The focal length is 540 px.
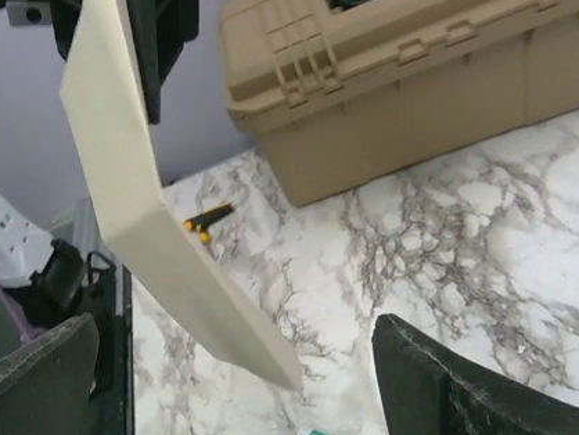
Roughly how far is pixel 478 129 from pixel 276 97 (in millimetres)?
266

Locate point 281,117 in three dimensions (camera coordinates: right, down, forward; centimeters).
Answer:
(-0.9, -10.7, 59.2)

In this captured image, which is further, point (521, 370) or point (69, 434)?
point (521, 370)

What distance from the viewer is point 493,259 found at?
583 millimetres

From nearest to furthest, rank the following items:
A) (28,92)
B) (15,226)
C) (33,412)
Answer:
(33,412) < (15,226) < (28,92)

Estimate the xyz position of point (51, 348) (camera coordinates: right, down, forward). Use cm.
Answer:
(-5.2, 2.9, 11.4)

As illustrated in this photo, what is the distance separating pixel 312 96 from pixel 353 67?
0.05 metres

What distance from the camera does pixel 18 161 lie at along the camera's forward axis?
33.31 inches

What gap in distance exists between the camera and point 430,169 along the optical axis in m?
0.70

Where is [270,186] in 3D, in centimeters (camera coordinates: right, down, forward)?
(-2.8, -4.4, 78.3)

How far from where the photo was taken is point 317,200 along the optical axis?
2.370ft

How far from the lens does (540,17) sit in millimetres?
568

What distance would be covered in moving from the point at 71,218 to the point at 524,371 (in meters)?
0.72

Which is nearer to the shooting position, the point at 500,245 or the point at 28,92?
the point at 500,245

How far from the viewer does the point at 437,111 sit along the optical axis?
648 millimetres

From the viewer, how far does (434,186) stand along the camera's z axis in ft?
2.24

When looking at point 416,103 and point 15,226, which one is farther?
point 416,103

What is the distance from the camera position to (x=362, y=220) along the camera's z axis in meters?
0.68

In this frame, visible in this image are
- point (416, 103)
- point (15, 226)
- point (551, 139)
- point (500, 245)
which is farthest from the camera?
point (551, 139)

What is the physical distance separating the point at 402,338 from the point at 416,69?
19.97 inches

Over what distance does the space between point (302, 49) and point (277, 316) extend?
0.29m

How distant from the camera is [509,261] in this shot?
57.5cm

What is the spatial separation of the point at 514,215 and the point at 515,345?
164 millimetres
